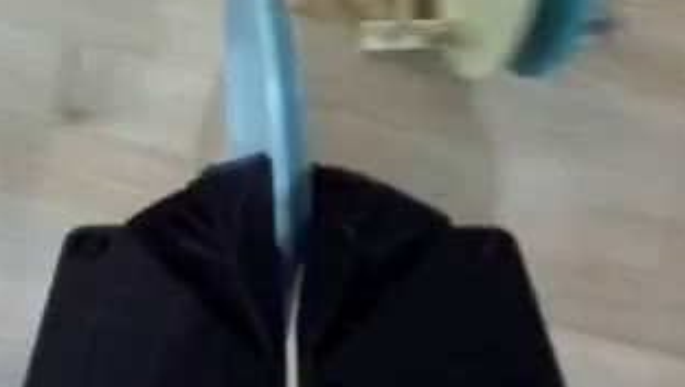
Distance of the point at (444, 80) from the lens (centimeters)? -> Approx. 45.5 cm.
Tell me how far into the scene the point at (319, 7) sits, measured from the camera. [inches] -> Approx. 17.4 in.
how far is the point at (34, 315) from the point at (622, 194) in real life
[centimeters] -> Approx. 34.4 cm.
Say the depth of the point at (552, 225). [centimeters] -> Approx. 47.4 cm.
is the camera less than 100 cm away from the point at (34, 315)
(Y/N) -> Y.
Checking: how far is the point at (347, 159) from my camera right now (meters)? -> Approx. 0.457 m.
